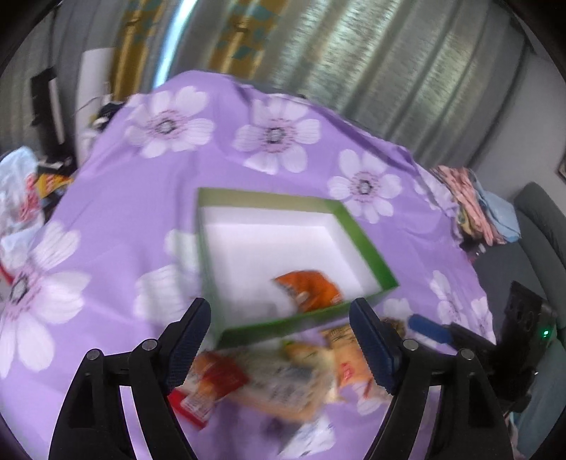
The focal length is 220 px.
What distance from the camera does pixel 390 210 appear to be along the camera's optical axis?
2.003 ft

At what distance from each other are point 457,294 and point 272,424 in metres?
0.691

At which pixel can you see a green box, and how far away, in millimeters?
(368, 244), 352 millimeters

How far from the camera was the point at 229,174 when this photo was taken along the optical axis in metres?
0.458

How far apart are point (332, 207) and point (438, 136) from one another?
113.1cm

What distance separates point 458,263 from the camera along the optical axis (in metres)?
0.656

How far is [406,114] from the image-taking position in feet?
2.879

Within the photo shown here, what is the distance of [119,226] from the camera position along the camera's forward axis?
25.2 centimetres

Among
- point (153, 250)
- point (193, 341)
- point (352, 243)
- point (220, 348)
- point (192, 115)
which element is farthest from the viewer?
point (192, 115)

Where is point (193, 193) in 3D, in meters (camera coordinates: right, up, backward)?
(-0.156, 0.086, -0.361)

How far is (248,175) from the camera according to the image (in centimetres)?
48.9

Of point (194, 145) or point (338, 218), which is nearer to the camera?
point (338, 218)

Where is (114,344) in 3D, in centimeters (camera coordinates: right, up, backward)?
(-17.4, -10.7, -15.9)

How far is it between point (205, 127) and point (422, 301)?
26.61 inches

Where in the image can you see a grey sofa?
(541, 219)

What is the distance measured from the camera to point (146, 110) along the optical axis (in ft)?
1.321

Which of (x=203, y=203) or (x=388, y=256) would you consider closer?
(x=203, y=203)

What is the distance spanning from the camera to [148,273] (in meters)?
0.233

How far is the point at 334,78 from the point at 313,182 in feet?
2.024
